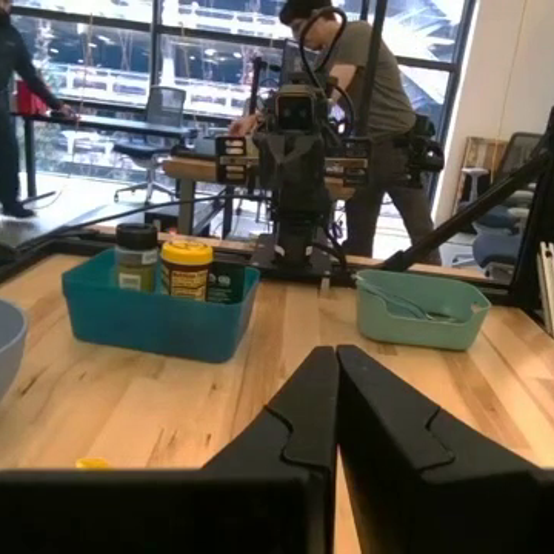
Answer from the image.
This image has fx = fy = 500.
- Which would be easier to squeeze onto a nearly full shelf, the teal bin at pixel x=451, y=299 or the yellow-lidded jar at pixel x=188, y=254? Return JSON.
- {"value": "the yellow-lidded jar"}
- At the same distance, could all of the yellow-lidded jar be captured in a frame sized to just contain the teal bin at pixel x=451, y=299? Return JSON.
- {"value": "yes"}
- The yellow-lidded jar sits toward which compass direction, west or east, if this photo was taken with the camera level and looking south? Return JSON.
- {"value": "east"}
